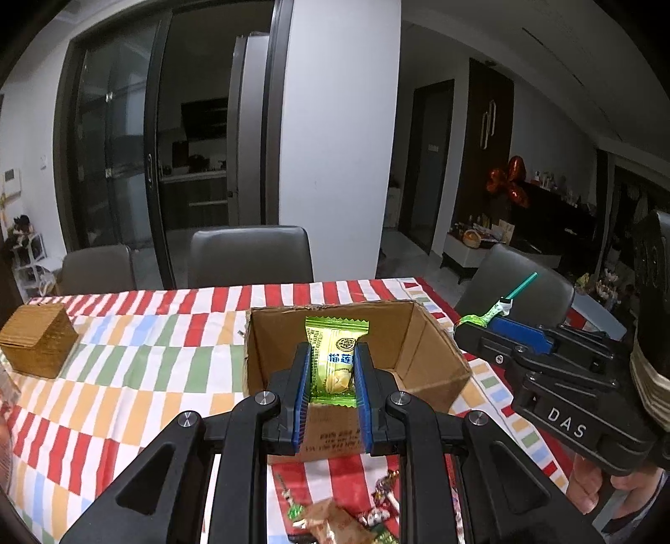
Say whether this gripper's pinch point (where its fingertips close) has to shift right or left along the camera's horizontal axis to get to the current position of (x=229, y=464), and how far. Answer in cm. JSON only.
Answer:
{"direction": "left", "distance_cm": 2.6}

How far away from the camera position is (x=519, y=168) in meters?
2.020

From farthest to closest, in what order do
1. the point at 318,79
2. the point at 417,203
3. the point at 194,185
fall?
the point at 417,203 → the point at 194,185 → the point at 318,79

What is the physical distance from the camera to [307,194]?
1.296 meters

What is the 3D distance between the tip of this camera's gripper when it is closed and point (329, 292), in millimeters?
516

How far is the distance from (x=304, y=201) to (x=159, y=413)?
1.208m

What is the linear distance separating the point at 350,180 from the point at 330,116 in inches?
14.50

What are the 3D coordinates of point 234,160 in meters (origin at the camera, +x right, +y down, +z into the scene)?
(-0.585, -0.750, 1.343)

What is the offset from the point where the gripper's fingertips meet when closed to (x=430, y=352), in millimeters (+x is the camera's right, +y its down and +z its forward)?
(134, 57, 193)

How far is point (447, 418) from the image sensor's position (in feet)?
0.232

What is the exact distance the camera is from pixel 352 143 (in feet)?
3.932

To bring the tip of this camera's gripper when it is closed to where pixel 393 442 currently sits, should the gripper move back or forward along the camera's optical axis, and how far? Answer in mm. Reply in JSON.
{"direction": "back", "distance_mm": 66}

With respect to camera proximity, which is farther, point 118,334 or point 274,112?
point 274,112

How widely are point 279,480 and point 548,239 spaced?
3.460m

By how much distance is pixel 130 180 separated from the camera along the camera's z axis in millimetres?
1106

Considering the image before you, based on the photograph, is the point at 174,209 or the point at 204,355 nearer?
the point at 204,355

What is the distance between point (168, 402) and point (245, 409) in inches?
14.61

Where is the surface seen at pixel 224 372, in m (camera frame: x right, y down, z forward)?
(-0.185, 0.151, 0.396)

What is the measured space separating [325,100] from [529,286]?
121.5cm

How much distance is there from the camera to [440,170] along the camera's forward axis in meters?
2.570

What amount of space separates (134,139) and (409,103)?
10.869ft

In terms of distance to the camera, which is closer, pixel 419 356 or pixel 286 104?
pixel 419 356

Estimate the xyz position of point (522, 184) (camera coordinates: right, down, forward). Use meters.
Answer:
(2.082, -1.090, 2.082)

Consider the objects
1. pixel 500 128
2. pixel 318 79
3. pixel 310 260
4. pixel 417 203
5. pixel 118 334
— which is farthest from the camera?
pixel 417 203

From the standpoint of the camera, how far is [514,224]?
2.212m

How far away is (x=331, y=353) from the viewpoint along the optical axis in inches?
4.64

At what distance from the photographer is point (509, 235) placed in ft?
7.304
